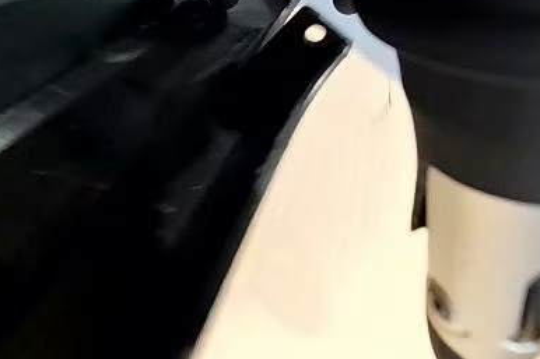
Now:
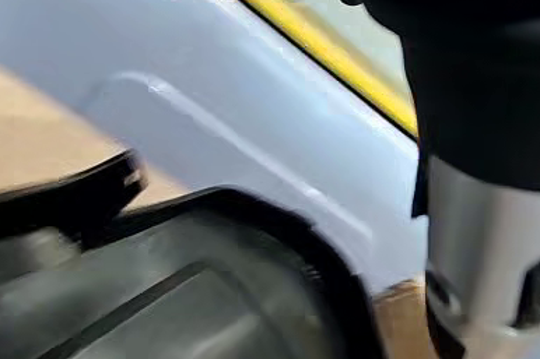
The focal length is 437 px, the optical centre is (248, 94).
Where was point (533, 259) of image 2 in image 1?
on the gripper
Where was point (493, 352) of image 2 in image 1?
on the gripper
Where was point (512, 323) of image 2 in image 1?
on the gripper
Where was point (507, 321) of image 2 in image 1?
on the gripper
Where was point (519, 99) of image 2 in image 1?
on the gripper
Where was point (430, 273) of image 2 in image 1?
on the gripper
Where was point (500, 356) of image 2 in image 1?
on the gripper
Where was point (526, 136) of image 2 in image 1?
on the gripper
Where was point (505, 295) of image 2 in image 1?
on the gripper
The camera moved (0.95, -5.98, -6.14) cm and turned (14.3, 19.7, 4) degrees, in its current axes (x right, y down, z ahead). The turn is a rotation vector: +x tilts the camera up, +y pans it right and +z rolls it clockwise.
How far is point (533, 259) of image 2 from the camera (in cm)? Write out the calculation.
In image 1: it moves with the camera, so can't triangulate
Depth by eye: about 6.0 cm
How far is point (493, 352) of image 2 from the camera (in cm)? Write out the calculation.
In image 1: it moves with the camera, so can't triangulate
Depth by eye: about 7.3 cm
